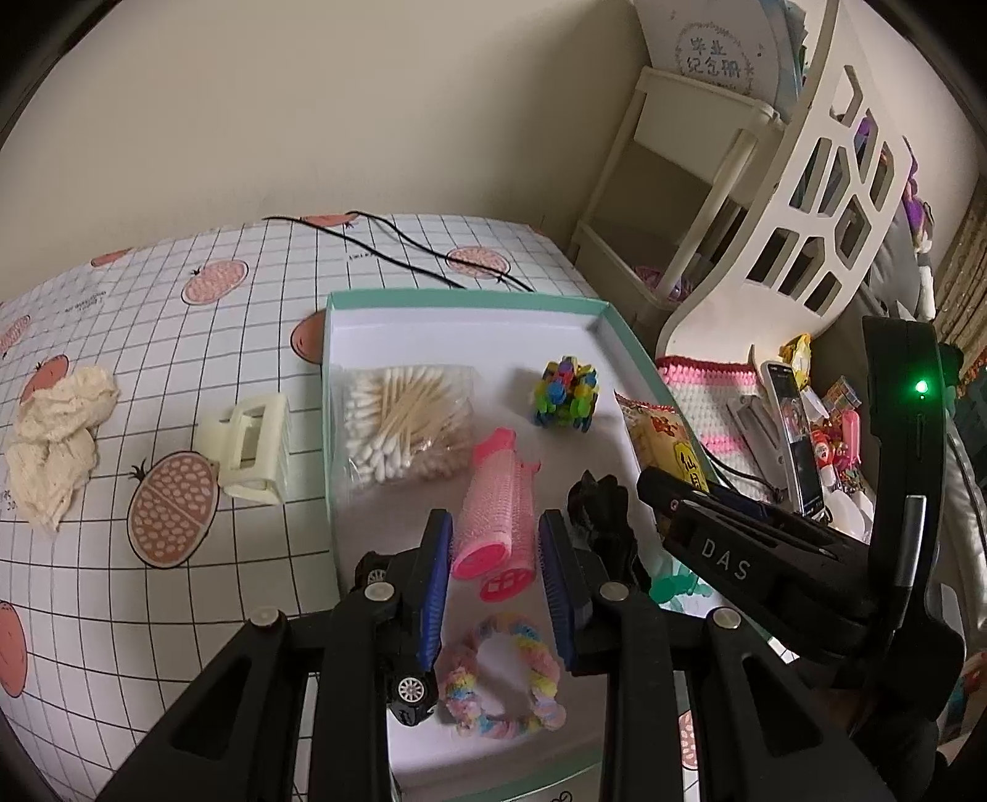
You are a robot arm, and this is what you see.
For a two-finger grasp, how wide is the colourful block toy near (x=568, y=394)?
3.9cm
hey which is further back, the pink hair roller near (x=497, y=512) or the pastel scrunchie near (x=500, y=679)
The pastel scrunchie
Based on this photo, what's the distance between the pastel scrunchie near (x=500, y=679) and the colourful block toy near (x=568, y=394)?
16.3cm
